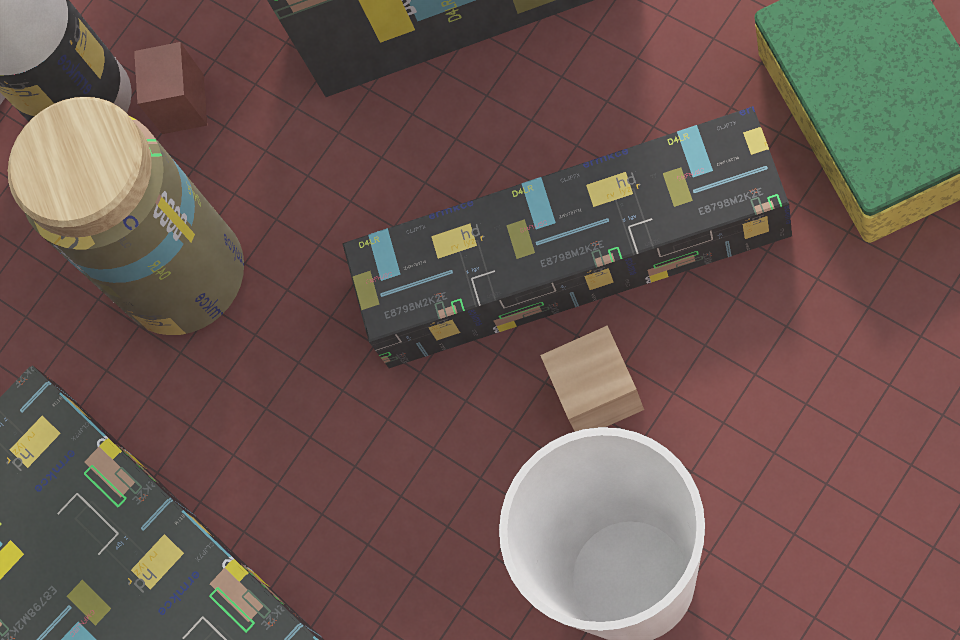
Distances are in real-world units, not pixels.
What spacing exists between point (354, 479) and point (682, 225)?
0.179m

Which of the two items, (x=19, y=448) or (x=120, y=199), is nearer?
(x=120, y=199)

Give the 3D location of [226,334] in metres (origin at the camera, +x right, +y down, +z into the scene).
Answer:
(-0.114, 0.007, 0.869)

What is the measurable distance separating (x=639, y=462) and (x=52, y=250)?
1.045 ft

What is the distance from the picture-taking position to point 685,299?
834 mm

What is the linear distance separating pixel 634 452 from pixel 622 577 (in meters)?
0.087

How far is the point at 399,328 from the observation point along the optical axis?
812 mm

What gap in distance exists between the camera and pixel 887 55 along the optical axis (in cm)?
81.2

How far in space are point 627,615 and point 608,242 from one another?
154 mm

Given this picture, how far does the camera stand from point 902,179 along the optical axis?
2.603ft

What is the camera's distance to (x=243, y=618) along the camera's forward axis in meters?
0.791

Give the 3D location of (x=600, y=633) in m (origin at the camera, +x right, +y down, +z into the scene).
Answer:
(0.045, 0.117, 0.720)

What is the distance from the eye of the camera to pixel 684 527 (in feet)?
2.480

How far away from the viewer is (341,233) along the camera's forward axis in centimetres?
87.4

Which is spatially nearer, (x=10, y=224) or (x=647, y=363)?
(x=647, y=363)

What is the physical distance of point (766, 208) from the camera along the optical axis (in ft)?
2.622

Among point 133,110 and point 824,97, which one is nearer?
point 824,97
